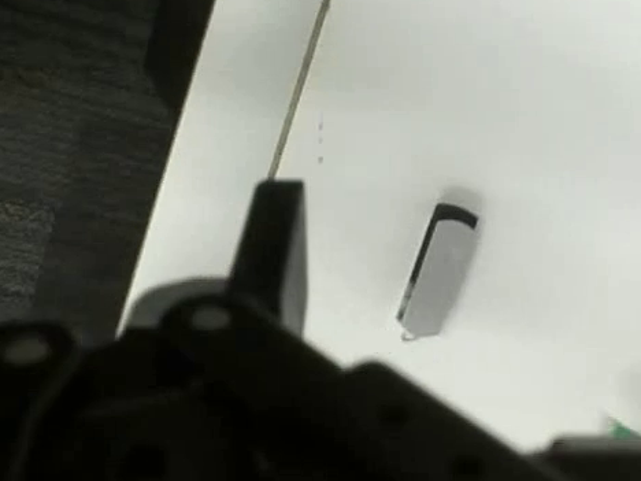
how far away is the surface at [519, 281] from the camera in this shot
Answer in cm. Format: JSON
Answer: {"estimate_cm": 42.5}
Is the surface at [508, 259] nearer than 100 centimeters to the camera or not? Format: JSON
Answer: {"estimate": true}
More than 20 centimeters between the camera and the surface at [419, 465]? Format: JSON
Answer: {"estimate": false}
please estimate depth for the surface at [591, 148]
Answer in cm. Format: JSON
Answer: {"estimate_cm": 41.6}
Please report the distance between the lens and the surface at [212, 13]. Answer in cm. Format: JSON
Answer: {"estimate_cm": 65.8}
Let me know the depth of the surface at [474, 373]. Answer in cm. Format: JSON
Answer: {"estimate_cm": 43.2}
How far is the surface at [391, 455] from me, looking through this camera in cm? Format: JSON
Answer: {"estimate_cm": 8.5}
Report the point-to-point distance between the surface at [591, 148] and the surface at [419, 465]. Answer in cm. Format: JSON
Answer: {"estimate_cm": 35.2}
